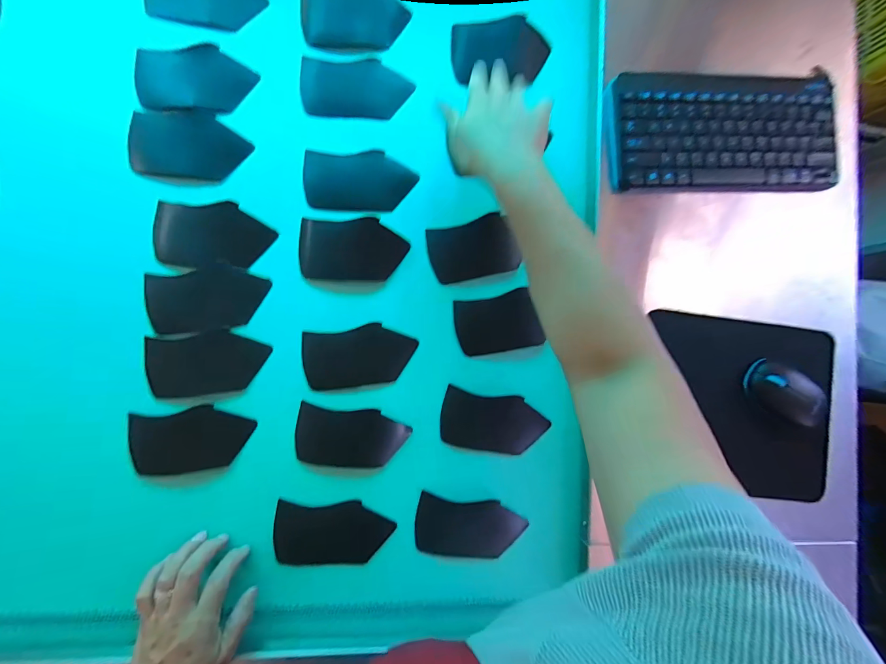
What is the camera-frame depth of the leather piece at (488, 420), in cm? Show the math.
Opposite edges: (441, 408), (550, 427)
True size across the view ≈ 13.3 cm
Apparent size = √((550 − 441)² + (427 − 408)²) = 111 px
Focal length ≈ 390 px
Distance from the camera = focal length × true size ÷ apparent size = 390 × 13.3 ÷ 111 = 46.7 cm
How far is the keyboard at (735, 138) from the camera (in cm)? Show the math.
Opposite edges: (605, 133), (836, 130)
True size across the view ≈ 27.4 cm
Apparent size = √((836 − 605)² + (133 − 130)²) = 231 px
Distance from the camera = focal length × true size ÷ apparent size = 390 × 27.4 ÷ 231 = 46.3 cm
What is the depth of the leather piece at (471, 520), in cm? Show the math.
Opposite edges: (416, 512), (527, 527)
True size across the view ≈ 13.1 cm
Apparent size = √((527 − 416)² + (527 − 512)²) = 112 px
Distance from the camera = focal length × true size ÷ apparent size = 390 × 13.1 ÷ 112 = 45.6 cm
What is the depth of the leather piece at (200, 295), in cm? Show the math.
Opposite edges: (145, 302), (272, 286)
True size across the view ≈ 14.2 cm
Apparent size = √((272 − 145)² + (302 − 286)²) = 128 px
Distance from the camera = focal length × true size ÷ apparent size = 390 × 14.2 ÷ 128 = 43.3 cm
